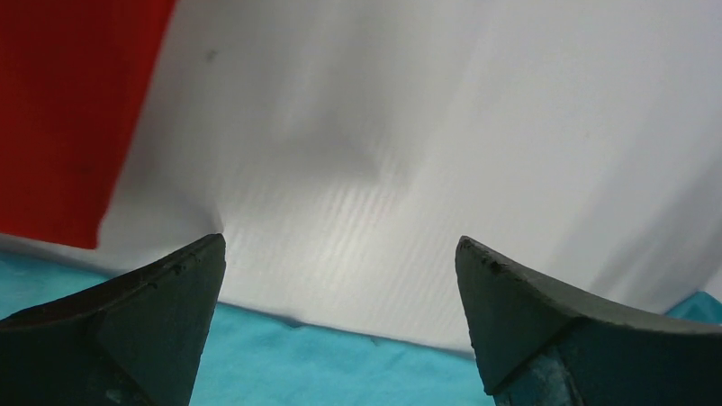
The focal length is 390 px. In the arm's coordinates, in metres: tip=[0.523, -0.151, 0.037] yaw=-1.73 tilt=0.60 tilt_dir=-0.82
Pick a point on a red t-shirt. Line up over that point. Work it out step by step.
Red t-shirt: pixel (40, 101)
Going straight down, the gripper lands at: (318, 220)
Error right in the image ≈ -0.083 m
Error up in the image ≈ 0.059 m
Image right, in the arm's axes = (cos(yaw), sin(yaw)) = (cos(-1.73), sin(-1.73)) = (-0.159, -0.987)
Image up, in the arm's axes = (-sin(yaw), cos(yaw)) = (0.987, -0.159)
Move = error right * image right + error up * image up = -0.083 * (-0.159, -0.987) + 0.059 * (0.987, -0.159) = (0.071, 0.073) m
Goal = tip + move = (0.523, -0.151) + (0.071, 0.073) = (0.594, -0.078) m
Distance to move = sqrt(0.071^2 + 0.073^2) = 0.102 m
Lined up to begin with (within 0.02 m)? 0.102 >= 0.02, so no
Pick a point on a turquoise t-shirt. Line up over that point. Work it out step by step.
Turquoise t-shirt: pixel (319, 361)
Going straight down, the gripper lands at: (318, 220)
Error right in the image ≈ -0.001 m
Error up in the image ≈ -0.083 m
Image right, in the arm's axes = (cos(yaw), sin(yaw)) = (cos(-1.73), sin(-1.73)) = (-0.159, -0.987)
Image up, in the arm's axes = (-sin(yaw), cos(yaw)) = (0.987, -0.159)
Move = error right * image right + error up * image up = -0.001 * (-0.159, -0.987) + (-0.083) * (0.987, -0.159) = (-0.082, 0.014) m
Goal = tip + move = (0.523, -0.151) + (-0.082, 0.014) = (0.441, -0.137) m
Distance to move = sqrt((-0.082)^2 + 0.014^2) = 0.083 m
Lined up to begin with (within 0.02 m)? 0.083 >= 0.02, so no
